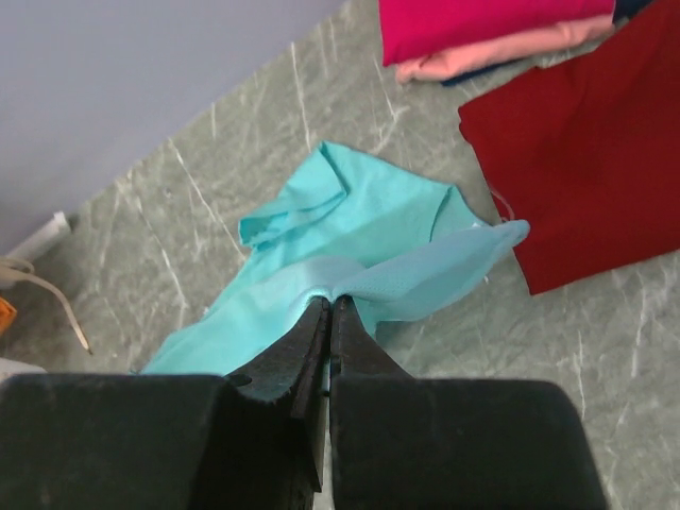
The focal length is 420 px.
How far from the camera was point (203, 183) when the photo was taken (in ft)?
1.99

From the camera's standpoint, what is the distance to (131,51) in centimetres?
51.5

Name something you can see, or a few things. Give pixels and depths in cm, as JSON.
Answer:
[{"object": "folded magenta shirt", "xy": [478, 23], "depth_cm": 41.7}]

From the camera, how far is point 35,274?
706 millimetres

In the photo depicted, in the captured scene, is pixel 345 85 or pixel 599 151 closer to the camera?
pixel 599 151

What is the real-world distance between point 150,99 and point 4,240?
1.208 feet

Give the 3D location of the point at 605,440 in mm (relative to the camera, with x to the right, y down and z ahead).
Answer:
(232, 170, 374)

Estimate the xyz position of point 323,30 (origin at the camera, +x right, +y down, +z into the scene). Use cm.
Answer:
(-3.5, -30.8, 57.5)

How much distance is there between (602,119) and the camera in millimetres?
401

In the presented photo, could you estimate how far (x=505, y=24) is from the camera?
41.5 centimetres

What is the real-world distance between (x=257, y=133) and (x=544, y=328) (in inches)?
17.29

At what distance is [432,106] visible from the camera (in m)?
0.49

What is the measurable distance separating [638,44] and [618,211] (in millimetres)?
161

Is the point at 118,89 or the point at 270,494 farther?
the point at 118,89

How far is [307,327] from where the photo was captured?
0.11m

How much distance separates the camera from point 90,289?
657mm

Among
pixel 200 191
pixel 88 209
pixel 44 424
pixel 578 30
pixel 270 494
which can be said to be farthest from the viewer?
pixel 88 209

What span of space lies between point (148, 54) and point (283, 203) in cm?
25.6
